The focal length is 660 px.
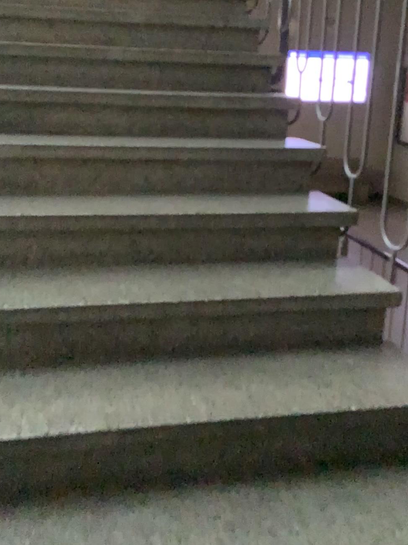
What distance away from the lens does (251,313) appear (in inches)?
66.5

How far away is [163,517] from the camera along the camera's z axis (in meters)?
1.35

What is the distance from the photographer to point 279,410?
145 cm

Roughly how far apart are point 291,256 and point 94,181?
68 centimetres

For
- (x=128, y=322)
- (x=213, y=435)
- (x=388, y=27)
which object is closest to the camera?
(x=213, y=435)

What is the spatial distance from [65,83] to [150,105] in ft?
1.14

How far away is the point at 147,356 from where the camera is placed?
167 centimetres

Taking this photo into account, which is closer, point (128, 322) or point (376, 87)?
point (128, 322)

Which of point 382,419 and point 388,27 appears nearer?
point 382,419

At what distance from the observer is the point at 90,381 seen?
156 centimetres

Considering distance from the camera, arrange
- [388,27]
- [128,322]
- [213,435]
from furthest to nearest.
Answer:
[388,27]
[128,322]
[213,435]

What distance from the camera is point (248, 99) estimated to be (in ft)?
8.20

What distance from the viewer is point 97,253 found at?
186 centimetres

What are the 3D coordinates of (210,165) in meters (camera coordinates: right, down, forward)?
(0.02, -0.35, 2.17)

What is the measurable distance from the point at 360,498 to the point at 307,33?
68.3 inches

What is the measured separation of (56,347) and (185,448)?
41 cm

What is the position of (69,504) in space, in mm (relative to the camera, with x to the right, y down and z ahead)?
(-276, 472, 1376)

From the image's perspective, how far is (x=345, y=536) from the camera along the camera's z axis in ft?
4.31

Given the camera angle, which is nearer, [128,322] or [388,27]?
[128,322]

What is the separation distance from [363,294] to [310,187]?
577 mm

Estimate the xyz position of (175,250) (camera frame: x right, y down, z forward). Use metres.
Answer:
(-0.08, -0.06, 1.91)

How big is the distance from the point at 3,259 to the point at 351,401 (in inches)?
39.2

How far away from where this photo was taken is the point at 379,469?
1542mm
